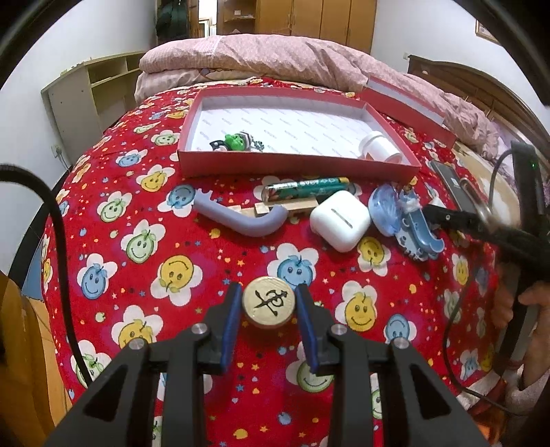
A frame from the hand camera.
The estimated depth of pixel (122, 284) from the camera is 13 cm.
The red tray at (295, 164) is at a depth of 19 cm.
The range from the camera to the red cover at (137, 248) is 15 cm.
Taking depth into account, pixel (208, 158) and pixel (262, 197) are 6 cm apart.
